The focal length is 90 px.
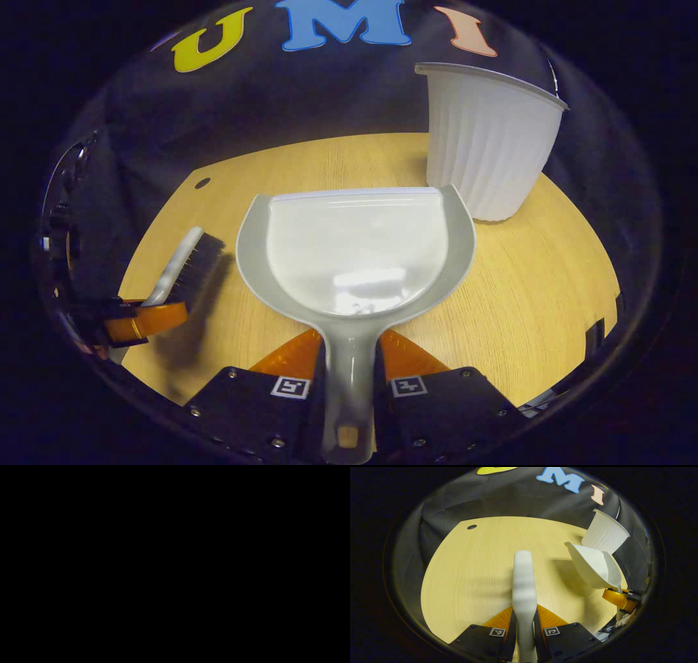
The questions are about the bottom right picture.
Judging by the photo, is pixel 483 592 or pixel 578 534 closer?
pixel 483 592

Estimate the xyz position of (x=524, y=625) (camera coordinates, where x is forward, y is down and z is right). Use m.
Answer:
(0.093, 0.092, 0.000)

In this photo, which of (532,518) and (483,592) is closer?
(483,592)

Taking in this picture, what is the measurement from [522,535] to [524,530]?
1.88 inches

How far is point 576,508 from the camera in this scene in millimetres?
458

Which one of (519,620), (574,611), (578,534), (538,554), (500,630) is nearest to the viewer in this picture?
(500,630)

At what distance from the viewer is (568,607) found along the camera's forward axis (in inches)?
7.30

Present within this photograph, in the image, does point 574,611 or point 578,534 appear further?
point 578,534

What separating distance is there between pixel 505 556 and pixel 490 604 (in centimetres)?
17.1

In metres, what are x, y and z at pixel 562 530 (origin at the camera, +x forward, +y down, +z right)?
(0.465, -0.253, 0.244)

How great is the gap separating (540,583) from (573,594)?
0.364 ft

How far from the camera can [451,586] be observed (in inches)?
6.82

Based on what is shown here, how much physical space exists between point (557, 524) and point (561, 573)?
1.612 feet

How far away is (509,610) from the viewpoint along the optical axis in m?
0.120

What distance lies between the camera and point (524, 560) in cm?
15.2

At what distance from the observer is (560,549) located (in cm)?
33.4

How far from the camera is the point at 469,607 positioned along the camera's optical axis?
154mm

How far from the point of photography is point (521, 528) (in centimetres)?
39.9

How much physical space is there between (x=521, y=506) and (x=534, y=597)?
0.624 m

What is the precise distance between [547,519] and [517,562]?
60.3cm

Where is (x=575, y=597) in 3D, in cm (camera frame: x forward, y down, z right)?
(20.5, 10.2, 15.0)

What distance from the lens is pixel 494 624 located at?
7.8 centimetres

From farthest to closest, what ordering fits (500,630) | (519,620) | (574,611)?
(574,611), (519,620), (500,630)
